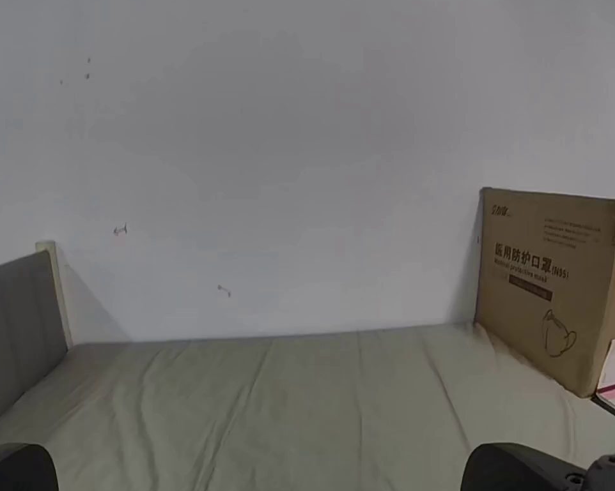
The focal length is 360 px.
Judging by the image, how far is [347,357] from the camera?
3.331 ft

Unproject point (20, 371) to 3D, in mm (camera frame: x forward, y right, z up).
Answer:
(734, -772, -334)

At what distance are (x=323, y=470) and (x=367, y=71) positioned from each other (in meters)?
1.128

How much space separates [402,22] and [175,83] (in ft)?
2.603

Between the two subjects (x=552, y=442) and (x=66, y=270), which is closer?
(x=552, y=442)

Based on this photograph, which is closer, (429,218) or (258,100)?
(258,100)

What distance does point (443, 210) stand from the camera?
1.222 metres

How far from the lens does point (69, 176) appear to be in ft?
3.325

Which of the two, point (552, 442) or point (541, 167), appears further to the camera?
point (541, 167)

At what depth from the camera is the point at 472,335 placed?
1.144 meters

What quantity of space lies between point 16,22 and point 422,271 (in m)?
1.757

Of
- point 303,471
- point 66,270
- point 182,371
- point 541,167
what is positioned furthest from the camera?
point 541,167

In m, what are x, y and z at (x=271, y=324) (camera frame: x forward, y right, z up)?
(1.189, -0.119, -0.265)

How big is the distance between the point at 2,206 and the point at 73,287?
416 millimetres

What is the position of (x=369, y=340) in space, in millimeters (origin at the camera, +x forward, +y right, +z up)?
(1132, 202, -301)

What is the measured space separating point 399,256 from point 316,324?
14.35 inches

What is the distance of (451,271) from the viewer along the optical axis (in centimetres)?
126.1

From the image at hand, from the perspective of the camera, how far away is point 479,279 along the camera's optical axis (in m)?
1.272

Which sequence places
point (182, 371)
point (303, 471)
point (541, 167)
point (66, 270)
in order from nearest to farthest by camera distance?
point (303, 471)
point (182, 371)
point (66, 270)
point (541, 167)

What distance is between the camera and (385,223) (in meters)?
1.197

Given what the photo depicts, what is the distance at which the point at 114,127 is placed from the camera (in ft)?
3.339

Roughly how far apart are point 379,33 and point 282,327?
41.54 inches

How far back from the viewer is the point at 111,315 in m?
1.102
